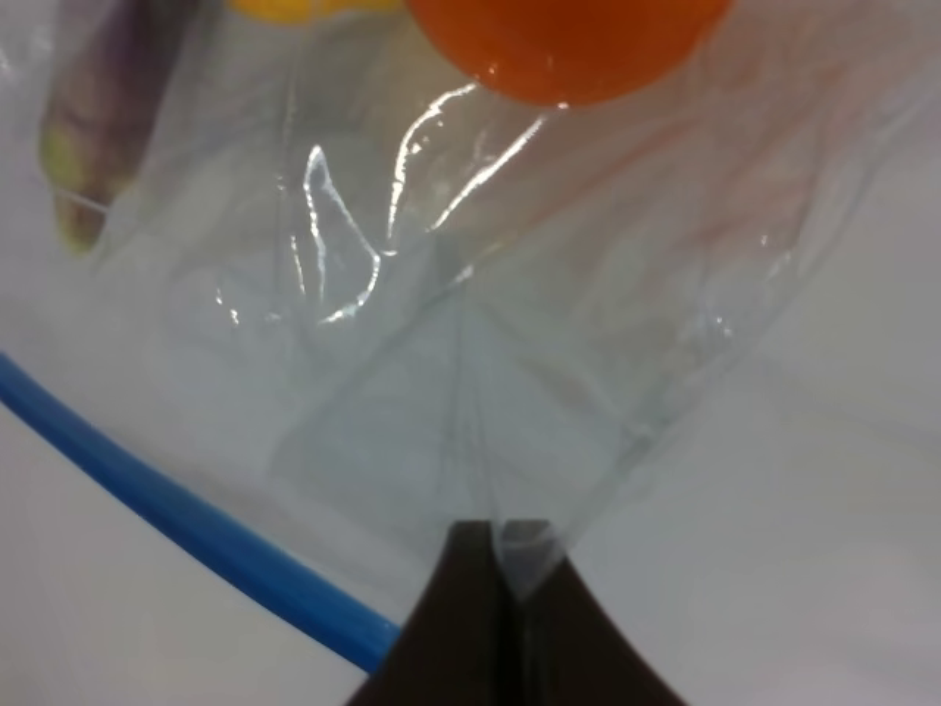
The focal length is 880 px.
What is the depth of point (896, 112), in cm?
18.3
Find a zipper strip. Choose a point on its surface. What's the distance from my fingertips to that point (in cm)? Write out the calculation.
Where the fingertips would meet: at (501, 586), depth ≈ 12.0 cm
Zipper strip: at (193, 515), depth ≈ 28.8 cm
Ahead = object depth − fingertip depth = 28.8 − 12.0 = 16.8 cm
Right of the fingertips ≈ -9.3 cm
Down from the fingertips ≈ 2.0 cm
Straight-line distance = √(ahead² + right² + down²) = √(16.8² + (-9.3)² + 2.0²) = 19.3 cm
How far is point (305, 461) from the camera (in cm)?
28.1
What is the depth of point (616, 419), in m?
0.228
